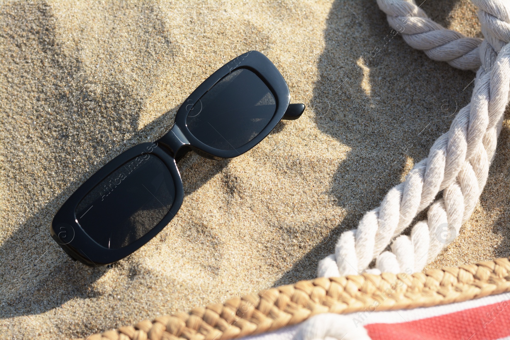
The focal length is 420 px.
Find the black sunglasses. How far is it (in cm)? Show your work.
Pixel: (153, 165)
Edge pixels: (66, 250), (278, 71)
Apparent size = sqrt((278 - 66)^2 + (250 - 71)^2) = 277 px
True size: about 13.9 cm
Depth = focal length * true size / apparent size = 420 * 13.9 / 277 = 21.1 cm
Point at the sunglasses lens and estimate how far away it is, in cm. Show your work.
Pixel: (128, 203)
Edge pixels: (88, 234), (168, 169)
Apparent size = sqrt((168 - 88)^2 + (234 - 169)^2) = 103 px
True size: about 5.0 cm
Depth = focal length * true size / apparent size = 420 * 5.0 / 103 = 20.4 cm
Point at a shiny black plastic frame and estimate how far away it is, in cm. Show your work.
Pixel: (168, 157)
Edge pixels: (64, 249), (278, 71)
Apparent size = sqrt((278 - 64)^2 + (249 - 71)^2) = 278 px
True size: about 14.1 cm
Depth = focal length * true size / apparent size = 420 * 14.1 / 278 = 21.3 cm
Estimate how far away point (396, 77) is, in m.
0.248
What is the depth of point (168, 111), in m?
0.229
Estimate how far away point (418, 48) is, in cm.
24.9
